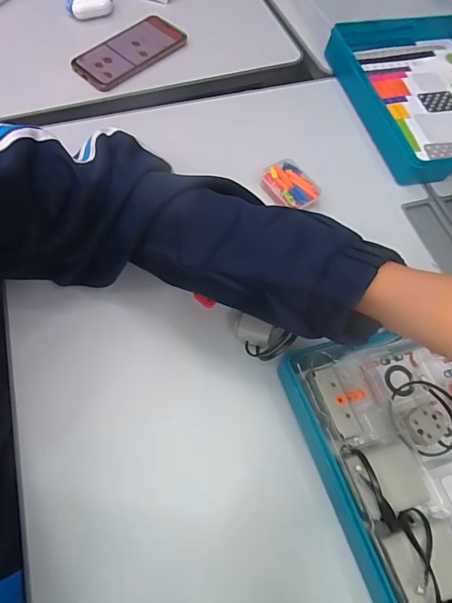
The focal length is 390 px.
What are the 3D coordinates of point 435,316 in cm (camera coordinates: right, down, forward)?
(10.4, 0.7, 21.6)

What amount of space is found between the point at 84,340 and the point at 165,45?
1.431 ft

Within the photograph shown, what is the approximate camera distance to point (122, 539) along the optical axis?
31.6 cm

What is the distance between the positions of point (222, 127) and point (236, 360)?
0.32 metres

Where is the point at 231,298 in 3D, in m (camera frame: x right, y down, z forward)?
(0.002, -0.003, 0.284)

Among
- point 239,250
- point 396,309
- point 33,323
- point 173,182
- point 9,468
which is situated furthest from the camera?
point 33,323

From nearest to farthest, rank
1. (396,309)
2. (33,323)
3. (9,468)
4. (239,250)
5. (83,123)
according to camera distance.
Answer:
(396,309) → (239,250) → (9,468) → (33,323) → (83,123)

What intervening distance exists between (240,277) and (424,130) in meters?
0.43

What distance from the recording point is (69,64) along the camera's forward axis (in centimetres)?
49.8

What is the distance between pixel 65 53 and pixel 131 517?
57.6 cm

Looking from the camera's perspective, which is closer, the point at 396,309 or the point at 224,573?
the point at 396,309

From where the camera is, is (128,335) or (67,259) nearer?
(67,259)

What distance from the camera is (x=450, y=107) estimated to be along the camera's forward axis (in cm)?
56.5

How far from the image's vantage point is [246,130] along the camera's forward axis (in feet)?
1.69

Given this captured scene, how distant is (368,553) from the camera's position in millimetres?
306

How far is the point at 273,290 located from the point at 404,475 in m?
0.19

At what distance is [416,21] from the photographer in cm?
60.0

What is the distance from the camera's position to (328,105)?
51.8 cm

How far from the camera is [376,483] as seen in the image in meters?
0.31

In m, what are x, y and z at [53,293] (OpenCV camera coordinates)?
(-0.177, -0.009, 0.371)

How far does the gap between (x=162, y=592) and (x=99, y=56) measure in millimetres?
611

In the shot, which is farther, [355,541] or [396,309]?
[355,541]

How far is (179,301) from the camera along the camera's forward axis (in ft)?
1.27
